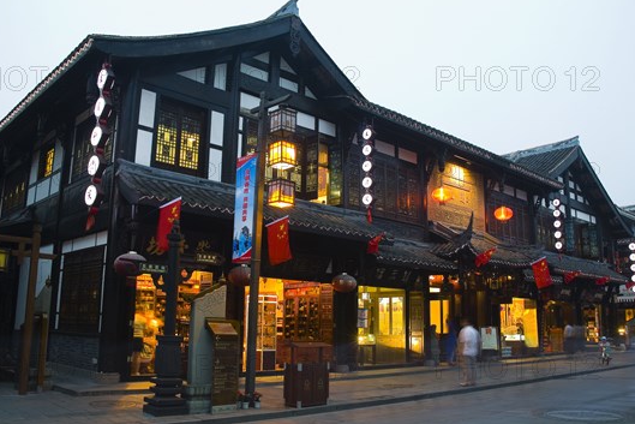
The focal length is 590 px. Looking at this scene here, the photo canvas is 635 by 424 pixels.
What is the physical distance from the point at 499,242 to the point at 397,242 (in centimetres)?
781

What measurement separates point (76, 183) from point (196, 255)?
494cm

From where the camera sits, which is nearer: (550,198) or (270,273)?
(270,273)

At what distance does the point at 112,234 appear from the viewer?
1502 cm

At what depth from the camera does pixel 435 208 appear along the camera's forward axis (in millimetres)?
24692

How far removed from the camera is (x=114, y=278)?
582 inches

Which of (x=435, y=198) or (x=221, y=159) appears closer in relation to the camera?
(x=221, y=159)

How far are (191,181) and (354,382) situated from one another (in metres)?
7.45

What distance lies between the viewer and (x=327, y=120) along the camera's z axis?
68.2ft

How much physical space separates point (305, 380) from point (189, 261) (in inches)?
196

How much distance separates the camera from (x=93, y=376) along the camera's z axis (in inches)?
572

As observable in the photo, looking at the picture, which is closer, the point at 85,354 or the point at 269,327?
the point at 85,354

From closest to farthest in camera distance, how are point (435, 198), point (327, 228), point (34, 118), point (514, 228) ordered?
1. point (327, 228)
2. point (34, 118)
3. point (435, 198)
4. point (514, 228)

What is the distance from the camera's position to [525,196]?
103ft

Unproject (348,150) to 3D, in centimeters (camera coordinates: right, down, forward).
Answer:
(111, -219, 2090)

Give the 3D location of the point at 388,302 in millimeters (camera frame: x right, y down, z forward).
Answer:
(2713, 3448, 22483)

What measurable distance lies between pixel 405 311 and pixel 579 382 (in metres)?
6.37

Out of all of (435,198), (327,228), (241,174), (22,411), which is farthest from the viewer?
(435,198)

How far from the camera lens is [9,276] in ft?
73.0

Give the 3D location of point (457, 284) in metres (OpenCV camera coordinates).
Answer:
(5.60, 2.87, 23.44)

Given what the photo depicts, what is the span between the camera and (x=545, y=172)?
3223cm

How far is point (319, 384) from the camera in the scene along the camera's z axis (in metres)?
12.5

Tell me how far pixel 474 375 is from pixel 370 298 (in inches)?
235
